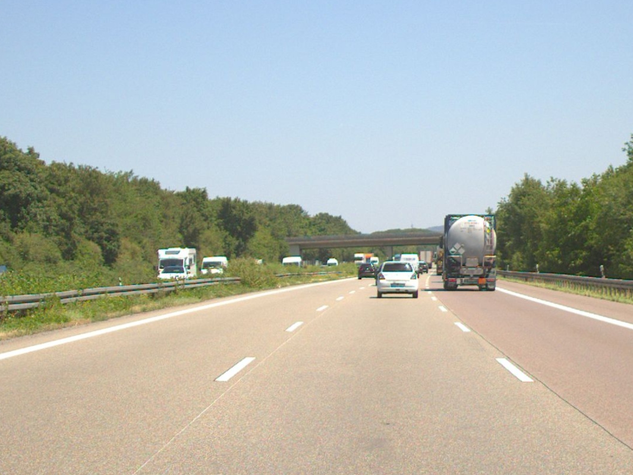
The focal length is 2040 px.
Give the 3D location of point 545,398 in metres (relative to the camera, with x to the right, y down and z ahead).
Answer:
(2.46, 1.71, 21.78)

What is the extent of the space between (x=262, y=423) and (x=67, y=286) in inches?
1276

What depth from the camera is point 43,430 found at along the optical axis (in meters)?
17.5

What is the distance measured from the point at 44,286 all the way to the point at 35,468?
33.5 m

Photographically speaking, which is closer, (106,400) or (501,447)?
(501,447)

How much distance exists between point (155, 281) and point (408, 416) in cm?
4842

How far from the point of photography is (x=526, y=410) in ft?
65.5

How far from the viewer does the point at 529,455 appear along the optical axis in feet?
51.1

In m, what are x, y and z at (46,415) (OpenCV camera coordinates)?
(-2.56, 1.67, 19.31)

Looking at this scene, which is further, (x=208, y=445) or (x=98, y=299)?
(x=98, y=299)

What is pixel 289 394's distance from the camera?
880 inches

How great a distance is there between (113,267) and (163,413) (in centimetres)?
4023

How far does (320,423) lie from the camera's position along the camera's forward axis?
18471 mm

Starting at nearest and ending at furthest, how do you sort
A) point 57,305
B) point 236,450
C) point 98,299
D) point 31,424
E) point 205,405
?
1. point 236,450
2. point 31,424
3. point 205,405
4. point 57,305
5. point 98,299

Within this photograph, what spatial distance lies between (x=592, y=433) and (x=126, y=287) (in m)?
43.9

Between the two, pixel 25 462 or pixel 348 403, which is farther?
pixel 348 403

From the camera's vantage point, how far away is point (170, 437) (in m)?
17.1

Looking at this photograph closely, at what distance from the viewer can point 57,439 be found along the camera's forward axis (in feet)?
55.5

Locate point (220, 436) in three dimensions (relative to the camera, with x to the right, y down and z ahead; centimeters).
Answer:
(-81, 166, 1715)

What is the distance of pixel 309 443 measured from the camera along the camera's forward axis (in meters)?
16.6

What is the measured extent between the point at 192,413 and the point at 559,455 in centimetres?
497

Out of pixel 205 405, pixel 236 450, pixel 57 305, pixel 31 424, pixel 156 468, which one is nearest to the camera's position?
pixel 156 468

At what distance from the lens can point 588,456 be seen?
15.5 meters
